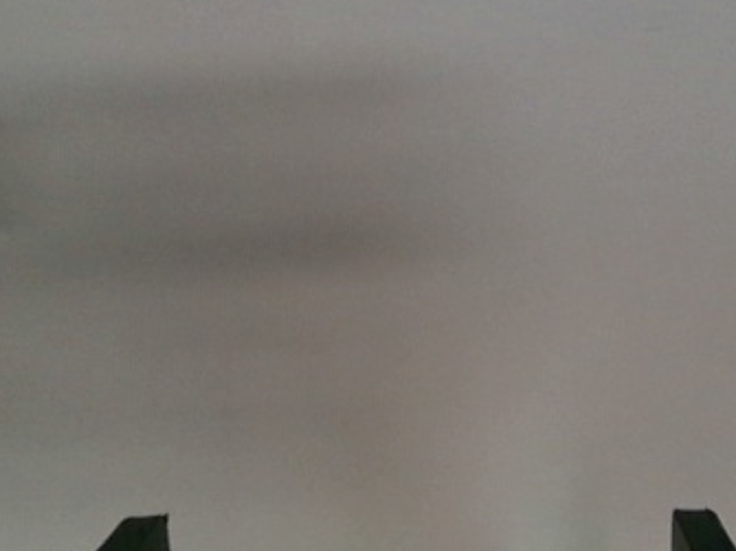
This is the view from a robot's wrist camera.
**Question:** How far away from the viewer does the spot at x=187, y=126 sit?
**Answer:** 59.6 centimeters.

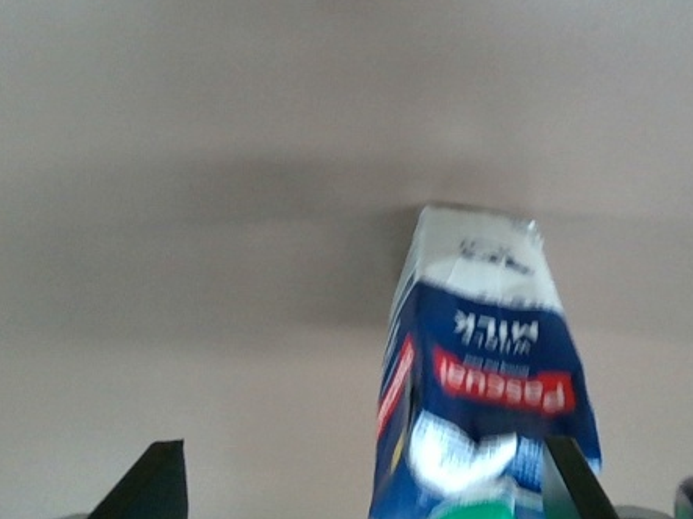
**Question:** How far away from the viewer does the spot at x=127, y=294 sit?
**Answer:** 43.8 centimeters.

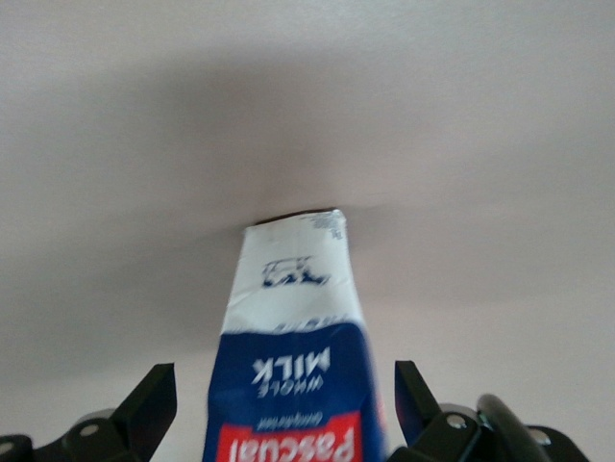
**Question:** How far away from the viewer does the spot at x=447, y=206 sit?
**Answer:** 27.8 centimeters.

